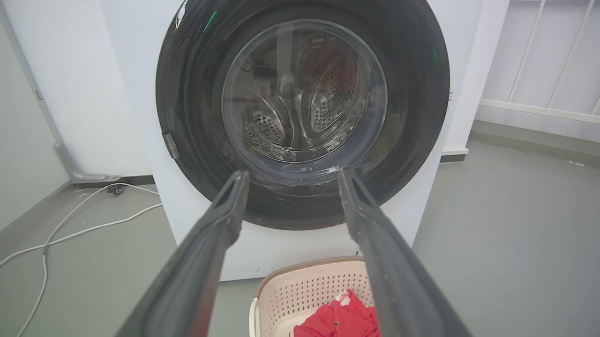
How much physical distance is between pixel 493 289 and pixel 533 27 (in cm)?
155.8

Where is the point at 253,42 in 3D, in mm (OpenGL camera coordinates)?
(-72, 198, -376)

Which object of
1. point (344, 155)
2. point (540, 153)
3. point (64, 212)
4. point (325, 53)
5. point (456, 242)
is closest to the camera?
point (325, 53)

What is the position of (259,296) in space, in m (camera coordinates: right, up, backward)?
(-0.075, -0.269, -0.459)

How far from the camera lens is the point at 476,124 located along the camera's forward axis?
155.3 centimetres

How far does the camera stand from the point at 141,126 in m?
0.402

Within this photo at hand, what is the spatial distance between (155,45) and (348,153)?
399 millimetres

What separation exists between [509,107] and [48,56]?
7.941 ft

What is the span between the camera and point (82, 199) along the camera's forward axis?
1015 millimetres

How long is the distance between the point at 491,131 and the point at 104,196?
2222mm

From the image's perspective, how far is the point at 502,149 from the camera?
1348 millimetres

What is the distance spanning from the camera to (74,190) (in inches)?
40.96

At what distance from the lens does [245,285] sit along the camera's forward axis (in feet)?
2.079

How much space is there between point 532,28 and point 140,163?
7.384 ft

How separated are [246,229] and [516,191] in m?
1.182

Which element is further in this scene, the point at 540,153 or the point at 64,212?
the point at 540,153

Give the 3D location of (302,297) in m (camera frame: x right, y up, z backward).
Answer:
(0.012, -0.325, -0.551)

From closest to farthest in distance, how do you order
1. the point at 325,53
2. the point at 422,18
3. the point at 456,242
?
1. the point at 422,18
2. the point at 325,53
3. the point at 456,242

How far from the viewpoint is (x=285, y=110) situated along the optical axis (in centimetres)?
47.4

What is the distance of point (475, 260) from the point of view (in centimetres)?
69.4

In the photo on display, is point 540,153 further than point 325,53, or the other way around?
point 540,153

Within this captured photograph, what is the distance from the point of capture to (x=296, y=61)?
418mm

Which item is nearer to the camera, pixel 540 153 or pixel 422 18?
pixel 422 18
